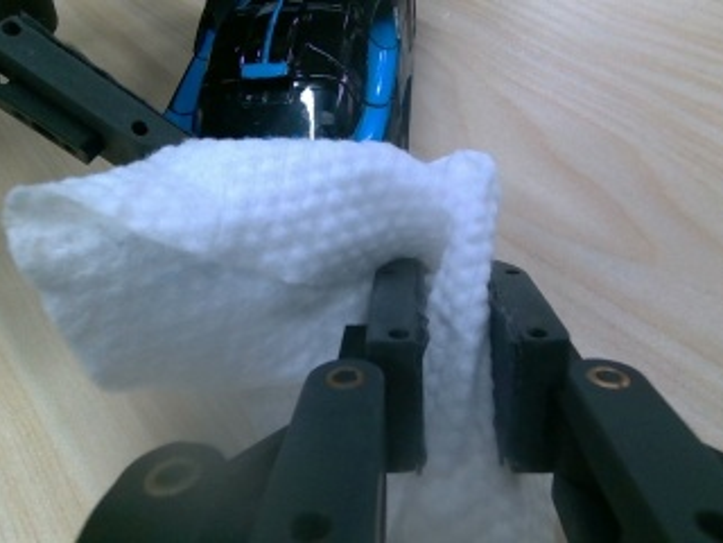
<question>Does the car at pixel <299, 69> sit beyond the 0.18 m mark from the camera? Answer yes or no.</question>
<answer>no</answer>
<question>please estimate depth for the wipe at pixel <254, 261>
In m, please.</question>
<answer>0.071 m</answer>
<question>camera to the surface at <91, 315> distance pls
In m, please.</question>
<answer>0.067 m</answer>
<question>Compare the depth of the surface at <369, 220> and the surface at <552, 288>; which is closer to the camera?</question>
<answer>the surface at <369, 220></answer>
